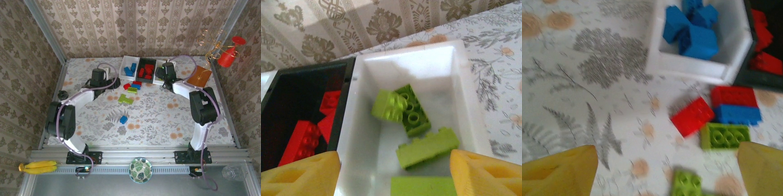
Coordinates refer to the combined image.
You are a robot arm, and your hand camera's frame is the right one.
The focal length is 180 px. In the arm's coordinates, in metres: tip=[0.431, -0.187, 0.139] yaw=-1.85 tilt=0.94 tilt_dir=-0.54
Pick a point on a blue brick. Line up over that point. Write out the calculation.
Blue brick: pixel (738, 114)
Going straight down, the gripper lands at: (632, 161)
Error right in the image ≈ 0.128 m
Error up in the image ≈ 0.055 m
Image right, in the arm's axes = (cos(yaw), sin(yaw)) = (cos(-1.85), sin(-1.85)) = (-0.276, -0.961)
Image up, in the arm's axes = (-sin(yaw), cos(yaw)) = (0.961, -0.276)
Move = error right * image right + error up * image up = 0.128 * (-0.276, -0.961) + 0.055 * (0.961, -0.276) = (0.018, -0.138) m
New position = tip + move = (0.431, -0.187) + (0.018, -0.138) = (0.449, -0.325) m
Distance to move = sqrt(0.018^2 + (-0.138)^2) = 0.139 m
Lined up to begin with (within 0.02 m)? 0.139 >= 0.02, so no
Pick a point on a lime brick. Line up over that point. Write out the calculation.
Lime brick: pixel (724, 136)
Going straight down, the gripper lands at: (632, 161)
Error right in the image ≈ 0.111 m
Error up in the image ≈ 0.030 m
Image right, in the arm's axes = (cos(yaw), sin(yaw)) = (cos(-1.85), sin(-1.85)) = (-0.276, -0.961)
Image up, in the arm's axes = (-sin(yaw), cos(yaw)) = (0.961, -0.276)
Move = error right * image right + error up * image up = 0.111 * (-0.276, -0.961) + 0.030 * (0.961, -0.276) = (-0.002, -0.115) m
New position = tip + move = (0.431, -0.187) + (-0.002, -0.115) = (0.429, -0.302) m
Distance to move = sqrt((-0.002)^2 + (-0.115)^2) = 0.115 m
Lined up to begin with (within 0.02 m)? 0.115 >= 0.02, so no
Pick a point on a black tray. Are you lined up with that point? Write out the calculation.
Black tray: pixel (771, 82)
Going straight down, the gripper lands at: (632, 161)
Error right in the image ≈ 0.187 m
Error up in the image ≈ 0.106 m
Image right, in the arm's axes = (cos(yaw), sin(yaw)) = (cos(-1.85), sin(-1.85)) = (-0.276, -0.961)
Image up, in the arm's axes = (-sin(yaw), cos(yaw)) = (0.961, -0.276)
Move = error right * image right + error up * image up = 0.187 * (-0.276, -0.961) + 0.106 * (0.961, -0.276) = (0.050, -0.209) m
New position = tip + move = (0.431, -0.187) + (0.050, -0.209) = (0.481, -0.396) m
Distance to move = sqrt(0.050^2 + (-0.209)^2) = 0.215 m
Lined up (within 0.02 m)? 0.215 >= 0.02, so no
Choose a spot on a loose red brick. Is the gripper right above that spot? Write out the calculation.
Loose red brick: pixel (693, 116)
Going straight down, the gripper lands at: (632, 161)
Error right in the image ≈ 0.068 m
Error up in the image ≈ 0.052 m
Image right, in the arm's axes = (cos(yaw), sin(yaw)) = (cos(-1.85), sin(-1.85)) = (-0.276, -0.961)
Image up, in the arm's axes = (-sin(yaw), cos(yaw)) = (0.961, -0.276)
Move = error right * image right + error up * image up = 0.068 * (-0.276, -0.961) + 0.052 * (0.961, -0.276) = (0.031, -0.080) m
New position = tip + move = (0.431, -0.187) + (0.031, -0.080) = (0.462, -0.267) m
Distance to move = sqrt(0.031^2 + (-0.080)^2) = 0.086 m
Lined up (within 0.02 m)? 0.086 >= 0.02, so no
